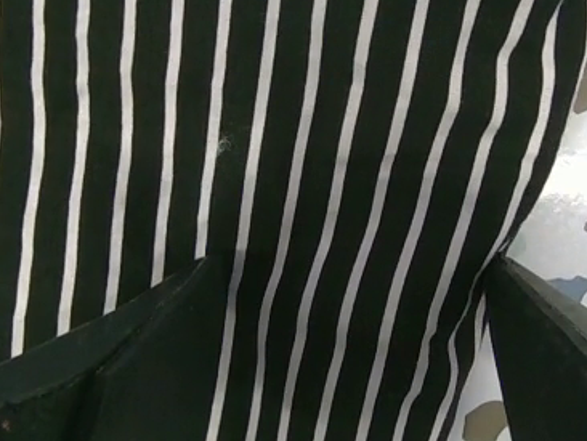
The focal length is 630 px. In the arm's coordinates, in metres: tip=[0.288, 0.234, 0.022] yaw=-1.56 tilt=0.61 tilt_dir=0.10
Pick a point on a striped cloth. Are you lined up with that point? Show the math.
Striped cloth: pixel (148, 36)
Going straight down, the gripper lands at: (353, 273)
Offset right in the image ≈ -0.044 m
Offset up in the image ≈ 0.054 m
Image right, in the arm's axes = (cos(yaw), sin(yaw)) = (cos(-1.56), sin(-1.56)) = (0.011, -1.000)
Image up, in the arm's axes = (-sin(yaw), cos(yaw)) = (1.000, 0.011)
Move = offset right · image right + offset up · image up = -0.044 · (0.011, -1.000) + 0.054 · (1.000, 0.011) = (0.054, 0.045) m
New position = tip + move = (0.288, 0.234) + (0.054, 0.045) = (0.342, 0.279) m
Length of the move = √(0.054² + 0.045²) = 0.070 m
Lined up (within 0.02 m)? 0.070 ≥ 0.02, so no
